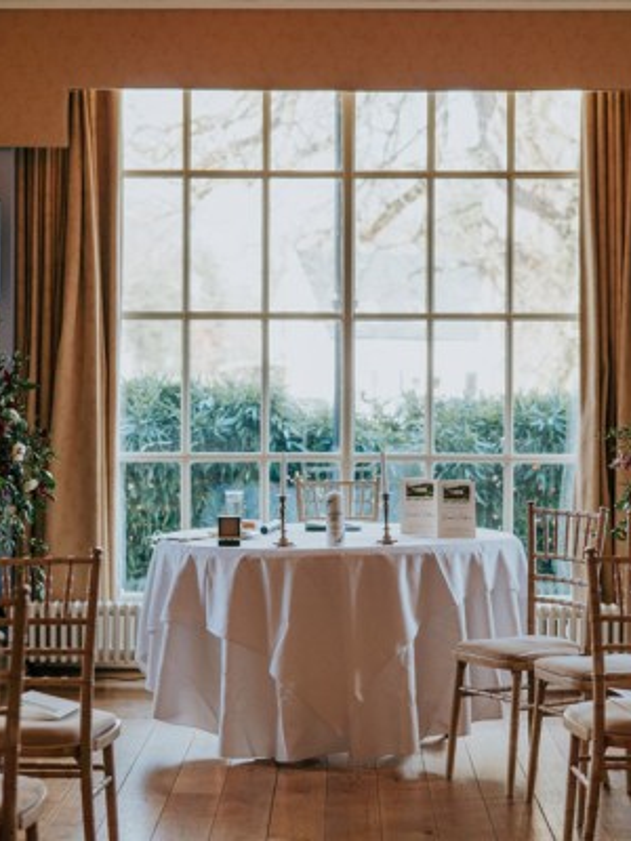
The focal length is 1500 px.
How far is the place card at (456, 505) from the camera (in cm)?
664.1
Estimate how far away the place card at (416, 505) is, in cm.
671.9
